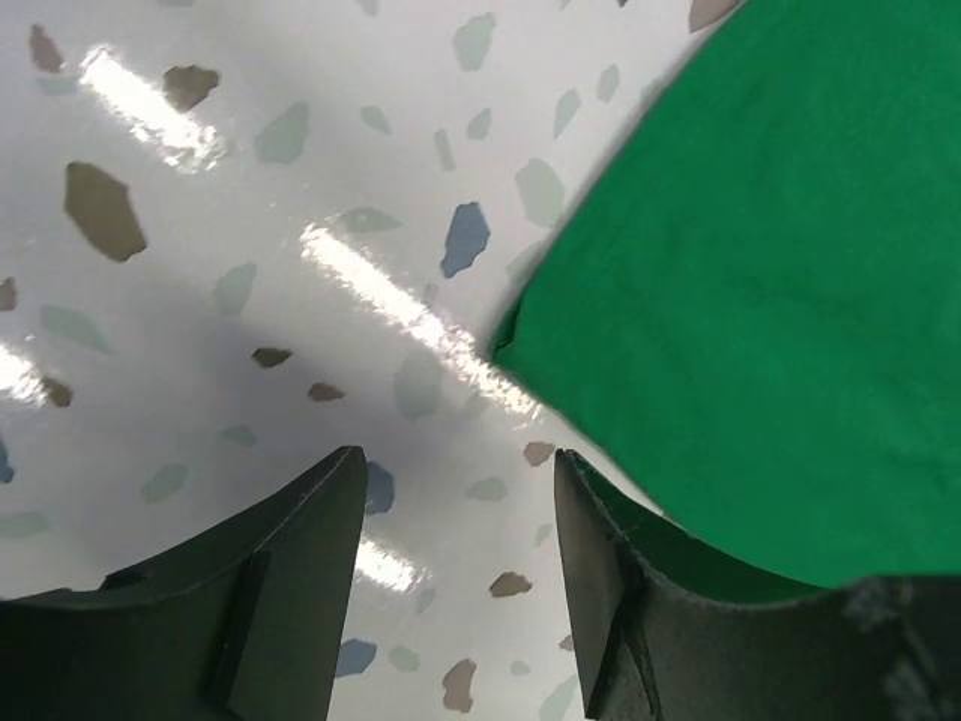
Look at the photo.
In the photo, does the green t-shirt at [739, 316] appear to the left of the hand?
No

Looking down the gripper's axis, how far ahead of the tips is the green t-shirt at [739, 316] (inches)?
2.9 inches

